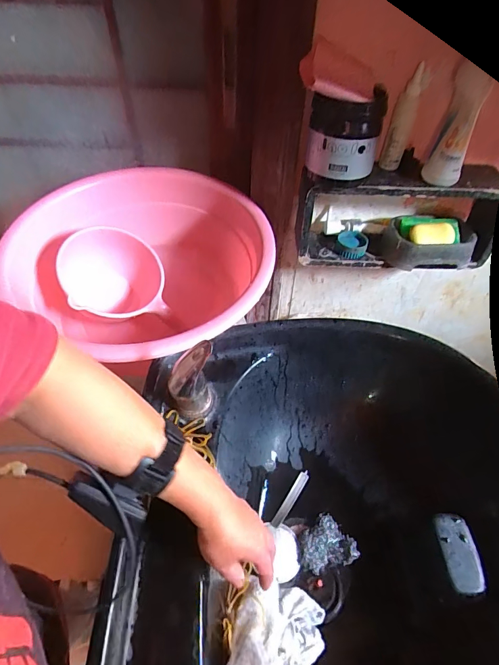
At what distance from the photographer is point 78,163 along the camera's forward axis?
32.63 inches

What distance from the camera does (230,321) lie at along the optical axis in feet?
1.842

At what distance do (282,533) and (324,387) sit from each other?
0.750ft

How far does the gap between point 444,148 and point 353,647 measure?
0.727 m

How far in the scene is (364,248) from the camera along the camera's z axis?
0.740 m

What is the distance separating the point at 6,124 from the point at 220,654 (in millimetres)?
945

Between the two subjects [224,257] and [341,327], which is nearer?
[341,327]

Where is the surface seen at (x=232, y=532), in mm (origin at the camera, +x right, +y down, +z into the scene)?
(-16, 192, 368)

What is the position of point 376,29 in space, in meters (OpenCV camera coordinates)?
(0.199, -0.477, 0.603)

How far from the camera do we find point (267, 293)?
0.953 m

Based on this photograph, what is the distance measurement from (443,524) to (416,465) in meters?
0.092

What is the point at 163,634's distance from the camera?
56.5 centimetres

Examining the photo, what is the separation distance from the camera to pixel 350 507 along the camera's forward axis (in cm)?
60.0

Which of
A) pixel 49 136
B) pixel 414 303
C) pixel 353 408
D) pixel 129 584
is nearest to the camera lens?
pixel 129 584

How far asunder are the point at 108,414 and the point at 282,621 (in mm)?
354

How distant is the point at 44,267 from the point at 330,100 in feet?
1.890

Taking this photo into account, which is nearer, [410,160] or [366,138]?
[366,138]

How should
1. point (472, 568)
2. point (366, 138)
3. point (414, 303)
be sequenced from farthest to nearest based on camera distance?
point (414, 303) → point (366, 138) → point (472, 568)

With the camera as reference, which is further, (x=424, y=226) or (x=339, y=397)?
(x=424, y=226)

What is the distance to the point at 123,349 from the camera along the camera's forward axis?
1.728 feet

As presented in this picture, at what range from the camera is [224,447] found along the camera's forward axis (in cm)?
52.0

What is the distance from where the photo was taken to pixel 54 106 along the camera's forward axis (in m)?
0.744

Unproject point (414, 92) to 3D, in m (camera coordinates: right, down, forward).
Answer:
(0.259, -0.377, 0.603)
